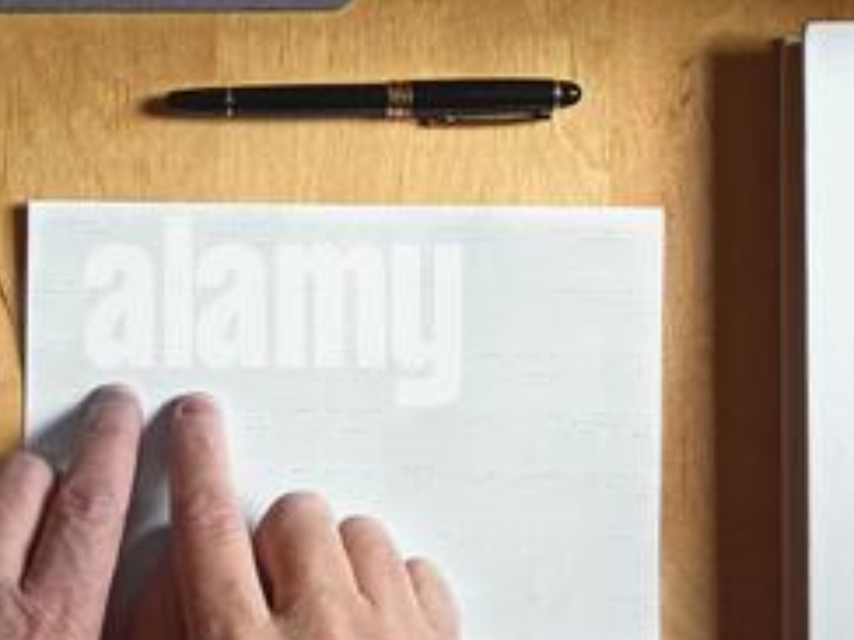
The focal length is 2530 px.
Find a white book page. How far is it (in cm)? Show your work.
Location: (393, 386)
Edge pixels: (29, 246), (659, 484)
Size in pixels = √((659 - 29)² + (484 - 246)²) = 673 px
Physical size ≈ 22.2 cm
Depth = focal length · physical size / size in pixels = 2530 · 22.2 / 673 = 83.5 cm
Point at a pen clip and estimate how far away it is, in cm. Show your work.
Location: (481, 117)
Edge pixels: (418, 120), (551, 113)
Size in pixels = √((551 - 418)² + (120 - 113)²) = 133 px
Physical size ≈ 4.4 cm
Depth = focal length · physical size / size in pixels = 2530 · 4.4 / 133 = 83.7 cm
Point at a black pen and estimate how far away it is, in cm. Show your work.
Location: (386, 99)
Edge pixels: (166, 103), (579, 99)
Size in pixels = √((579 - 166)² + (103 - 99)²) = 413 px
Physical size ≈ 13.6 cm
Depth = focal length · physical size / size in pixels = 2530 · 13.6 / 413 = 83.3 cm
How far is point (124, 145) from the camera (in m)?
0.843
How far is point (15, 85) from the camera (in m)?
0.845
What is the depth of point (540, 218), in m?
0.837
